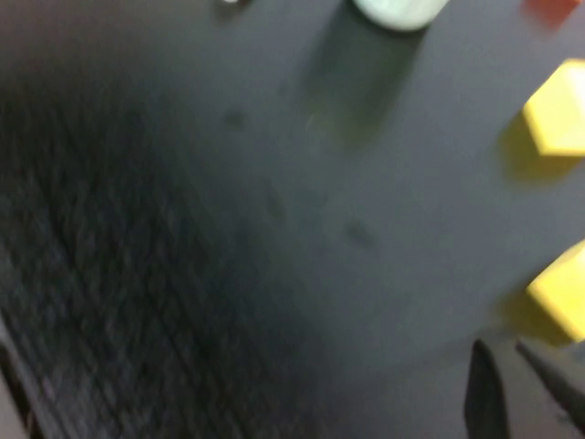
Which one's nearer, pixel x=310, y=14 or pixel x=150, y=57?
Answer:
pixel x=150, y=57
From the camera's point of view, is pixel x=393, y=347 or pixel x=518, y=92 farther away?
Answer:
pixel x=518, y=92
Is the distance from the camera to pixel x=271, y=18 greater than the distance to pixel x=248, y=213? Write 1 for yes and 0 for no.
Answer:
1
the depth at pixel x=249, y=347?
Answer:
21 cm
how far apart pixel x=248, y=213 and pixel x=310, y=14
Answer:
14 cm
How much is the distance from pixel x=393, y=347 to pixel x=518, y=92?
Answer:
18 cm
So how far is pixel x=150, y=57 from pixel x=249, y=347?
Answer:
15 cm
